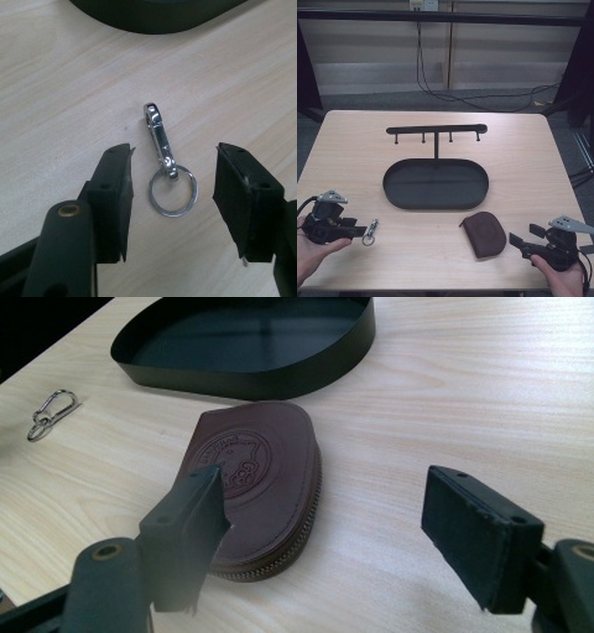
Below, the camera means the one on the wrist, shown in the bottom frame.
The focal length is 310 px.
I need to know which of the clip located at x=48, y=413 and the pouch located at x=266, y=465 is farther from the camera. clip
Identify the one closer to the camera: the spot at pixel x=70, y=324 or the spot at pixel x=51, y=373. spot at pixel x=51, y=373
From the camera, how far is the tray wall located at x=280, y=375? [centimetres] Round it. Just the number. 22
whats closer to the camera the spot at pixel x=48, y=566 or the spot at pixel x=517, y=500 spot at pixel x=517, y=500
How far away from the viewer does the spot at pixel x=180, y=554 sit? [centimetres] Round it. Just the number. 7
